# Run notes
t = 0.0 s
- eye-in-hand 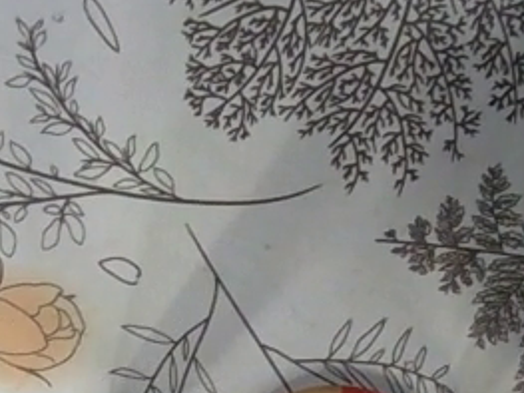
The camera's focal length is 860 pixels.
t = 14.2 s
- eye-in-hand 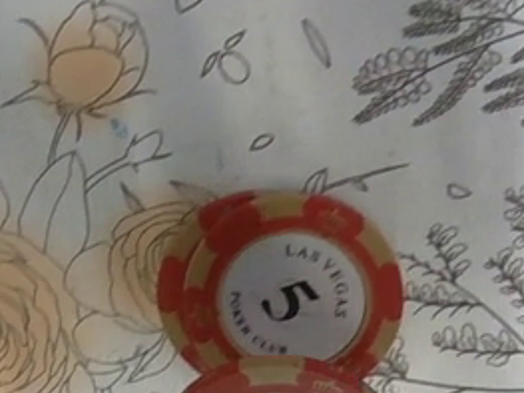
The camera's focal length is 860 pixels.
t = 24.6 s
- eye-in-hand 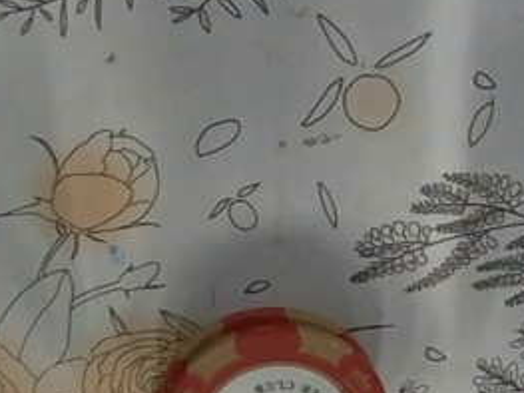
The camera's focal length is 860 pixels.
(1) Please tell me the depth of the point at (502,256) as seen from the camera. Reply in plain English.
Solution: The picture puts the point at (502,256) at a depth of 0.153 meters.
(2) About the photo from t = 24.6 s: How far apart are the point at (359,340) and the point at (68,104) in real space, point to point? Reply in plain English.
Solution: The Euclidean distance from the point at (359,340) to the point at (68,104) measures 0.065 meters.
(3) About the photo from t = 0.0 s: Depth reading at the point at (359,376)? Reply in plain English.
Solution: The picture puts the point at (359,376) at a depth of 0.146 meters.
